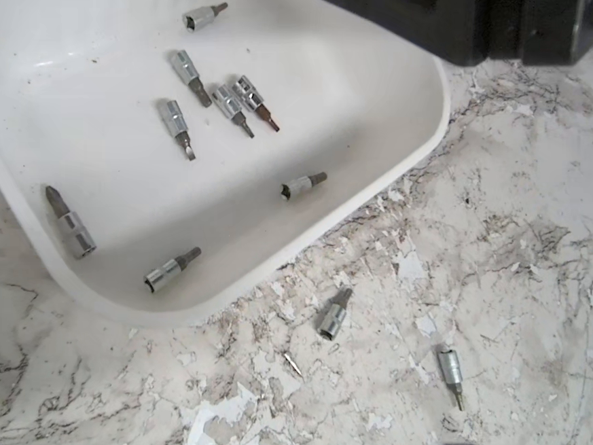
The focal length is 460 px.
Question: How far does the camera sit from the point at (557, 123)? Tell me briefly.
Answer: The point at (557, 123) appears at a camera distance of 45.0 cm.

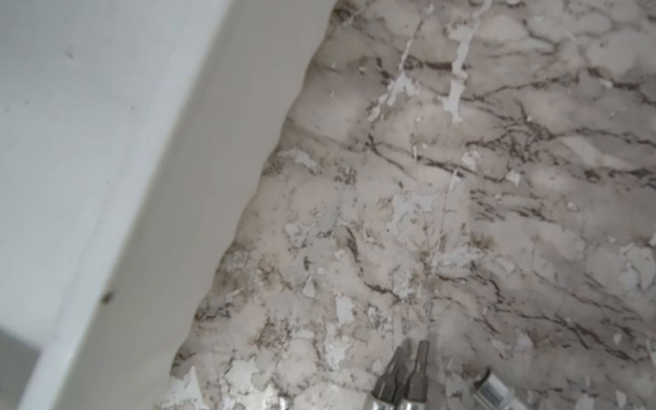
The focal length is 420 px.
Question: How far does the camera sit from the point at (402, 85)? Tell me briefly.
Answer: The point at (402, 85) appears at a camera distance of 12.9 cm.

